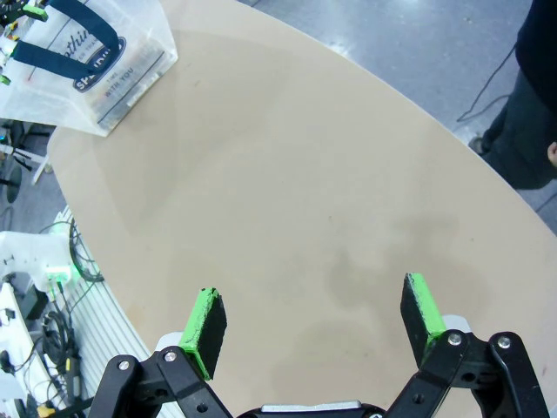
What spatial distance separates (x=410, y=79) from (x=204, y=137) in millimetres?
1019

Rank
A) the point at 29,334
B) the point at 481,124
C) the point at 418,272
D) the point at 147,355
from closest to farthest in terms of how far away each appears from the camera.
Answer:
the point at 418,272 → the point at 147,355 → the point at 29,334 → the point at 481,124

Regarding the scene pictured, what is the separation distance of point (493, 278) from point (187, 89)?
0.604 meters

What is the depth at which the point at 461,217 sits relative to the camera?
0.377 m

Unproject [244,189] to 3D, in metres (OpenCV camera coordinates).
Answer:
(-0.054, -0.040, 0.484)

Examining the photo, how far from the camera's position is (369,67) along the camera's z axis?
1.217m

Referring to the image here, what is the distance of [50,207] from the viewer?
1903 mm

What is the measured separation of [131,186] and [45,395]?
2.879 ft

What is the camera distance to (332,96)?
46.1cm

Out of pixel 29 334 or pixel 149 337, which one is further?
pixel 29 334

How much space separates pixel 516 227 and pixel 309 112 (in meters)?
0.352

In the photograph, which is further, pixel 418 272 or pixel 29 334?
pixel 29 334

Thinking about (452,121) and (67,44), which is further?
(452,121)

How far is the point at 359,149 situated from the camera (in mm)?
435

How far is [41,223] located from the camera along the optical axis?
1.934 meters

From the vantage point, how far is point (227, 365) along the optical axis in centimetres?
45.3

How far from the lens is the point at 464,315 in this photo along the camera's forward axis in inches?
14.06

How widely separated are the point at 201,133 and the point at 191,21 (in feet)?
0.982

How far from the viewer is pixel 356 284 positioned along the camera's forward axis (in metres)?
0.411

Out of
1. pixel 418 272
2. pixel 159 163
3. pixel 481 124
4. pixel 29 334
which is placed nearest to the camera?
pixel 418 272

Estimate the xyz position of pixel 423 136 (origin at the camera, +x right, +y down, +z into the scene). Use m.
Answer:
(0.205, -0.113, 0.408)

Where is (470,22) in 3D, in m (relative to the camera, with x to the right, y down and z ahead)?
(0.888, -0.898, 1.072)

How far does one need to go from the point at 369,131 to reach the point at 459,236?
0.197 m
